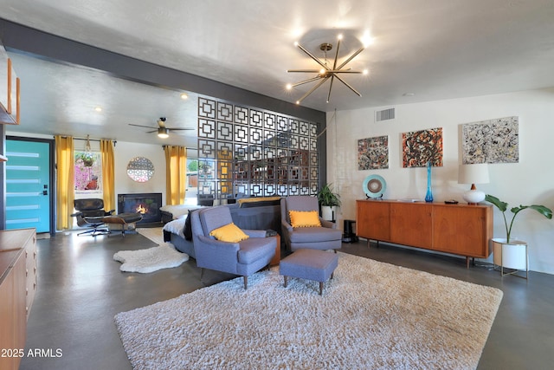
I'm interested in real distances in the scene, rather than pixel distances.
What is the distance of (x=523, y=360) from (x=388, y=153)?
12.2 ft

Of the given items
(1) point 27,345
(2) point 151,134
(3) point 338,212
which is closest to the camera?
(1) point 27,345

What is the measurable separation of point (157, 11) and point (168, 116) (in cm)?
328

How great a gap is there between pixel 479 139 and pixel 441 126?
608 mm

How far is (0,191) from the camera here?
252 centimetres

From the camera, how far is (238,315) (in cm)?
227

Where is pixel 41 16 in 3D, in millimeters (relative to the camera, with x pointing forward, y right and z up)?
(2223, -2179, 1565)

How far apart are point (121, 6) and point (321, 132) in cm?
425

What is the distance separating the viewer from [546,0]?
1.94 meters

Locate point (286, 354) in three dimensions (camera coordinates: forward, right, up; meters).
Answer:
(1.74, 0.07, -1.23)

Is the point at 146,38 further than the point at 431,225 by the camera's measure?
No

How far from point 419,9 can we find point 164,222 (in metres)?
7.59

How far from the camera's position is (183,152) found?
28.1ft

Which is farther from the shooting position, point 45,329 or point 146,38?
point 146,38

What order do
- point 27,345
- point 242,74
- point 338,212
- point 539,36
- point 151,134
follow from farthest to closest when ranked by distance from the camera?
1. point 151,134
2. point 338,212
3. point 242,74
4. point 539,36
5. point 27,345

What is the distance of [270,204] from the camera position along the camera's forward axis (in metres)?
4.67

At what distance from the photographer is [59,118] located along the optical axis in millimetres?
5035

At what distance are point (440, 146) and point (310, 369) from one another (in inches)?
168

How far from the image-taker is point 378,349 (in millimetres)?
1792

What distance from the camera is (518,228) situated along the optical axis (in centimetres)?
368

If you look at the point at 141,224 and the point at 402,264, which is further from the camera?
the point at 141,224

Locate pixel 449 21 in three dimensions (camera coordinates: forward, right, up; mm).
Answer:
(2238, 1612, 1527)

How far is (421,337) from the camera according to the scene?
194cm
